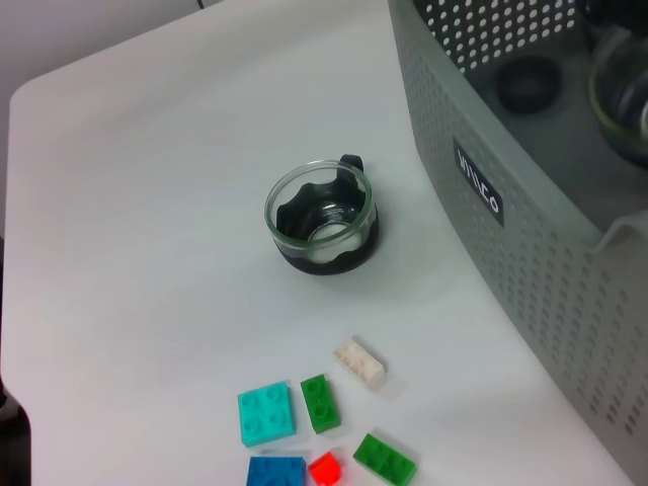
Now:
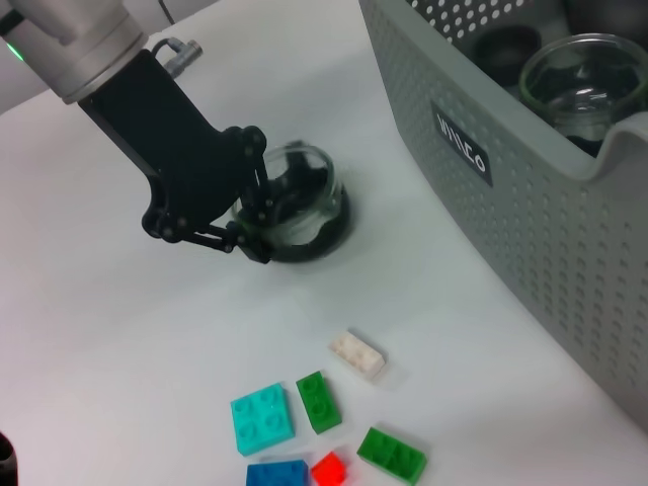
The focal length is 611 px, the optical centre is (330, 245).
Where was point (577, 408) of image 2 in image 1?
[559, 435]
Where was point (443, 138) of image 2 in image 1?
[461, 172]
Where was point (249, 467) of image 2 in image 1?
[251, 459]
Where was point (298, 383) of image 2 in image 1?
[302, 384]
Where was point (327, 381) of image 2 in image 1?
[330, 384]
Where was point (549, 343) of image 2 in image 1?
[539, 371]
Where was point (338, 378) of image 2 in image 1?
[340, 381]
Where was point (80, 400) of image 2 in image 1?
[95, 377]
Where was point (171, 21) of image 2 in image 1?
[201, 7]
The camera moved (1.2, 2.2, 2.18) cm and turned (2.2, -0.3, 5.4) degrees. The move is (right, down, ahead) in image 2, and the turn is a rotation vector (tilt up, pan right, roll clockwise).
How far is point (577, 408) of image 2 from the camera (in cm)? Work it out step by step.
In image 1: (559, 435)
Lens distortion: small
Corrected for the turn = (559, 435) rotated by (-2.2, 0.3, -5.4) degrees = (584, 438)
Disparity in y = 438 - 408 = 30 px
Pixels from centre = 438 - 245 = 193 px
Depth = (focal length · move down - pixels from centre · move ahead) / disparity = (611 · 2.2 - 193 · 2.18) / 30 = (1344.2 - 420.74) / 30 = 923.46 / 30 = 30.8 cm
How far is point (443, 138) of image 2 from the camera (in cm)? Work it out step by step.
In image 1: (461, 172)
Lens distortion: small
Corrected for the turn = (461, 172) rotated by (-2.2, 0.3, -5.4) degrees = (457, 184)
Disparity in y = 184 - 138 = 46 px
Pixels from centre = 184 - 245 = -61 px
Depth = (focal length · move down - pixels from centre · move ahead) / disparity = (611 · 2.2 - (-61) · 2.18) / 46 = (1344.2 - (-132.98)) / 46 = 1477.18 / 46 = 32.1 cm
